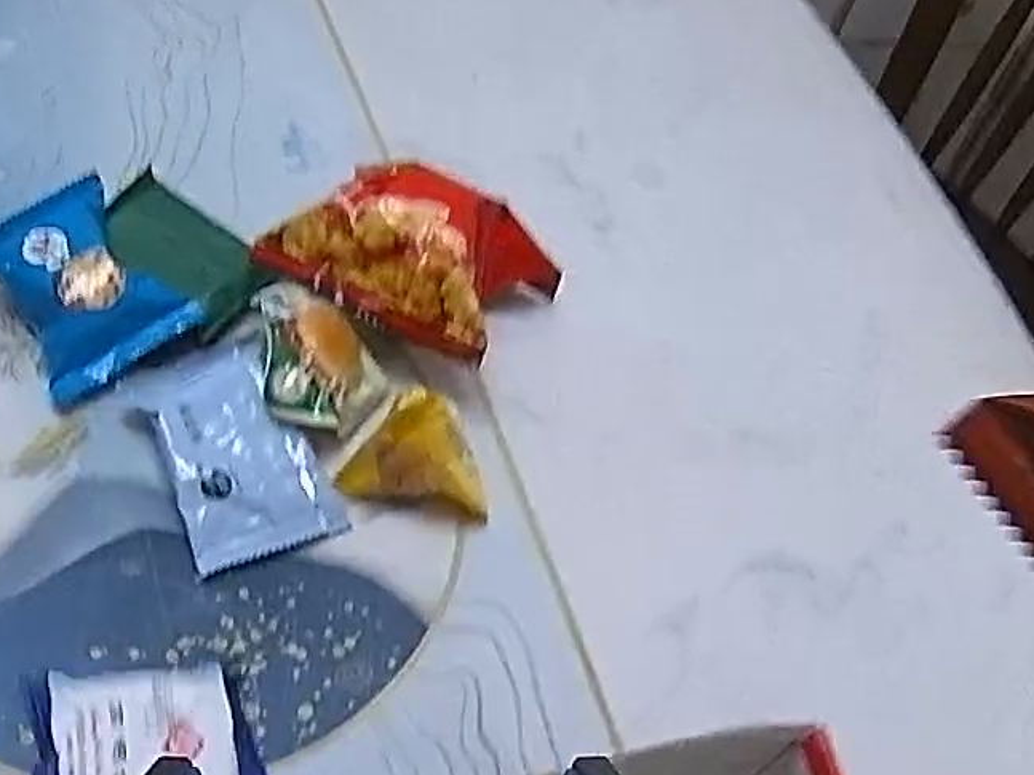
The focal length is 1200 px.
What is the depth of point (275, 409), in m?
0.448
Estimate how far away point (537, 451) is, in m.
0.483
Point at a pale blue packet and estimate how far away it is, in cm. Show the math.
Pixel: (248, 483)
Endpoints: (202, 353), (277, 554)
Apparent size = √((277 − 202)² + (554 − 353)²) = 215 px
True size ≈ 8.3 cm
Depth = focal length × true size ÷ apparent size = 1200 × 8.3 ÷ 215 = 46.3 cm
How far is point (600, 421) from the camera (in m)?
0.495
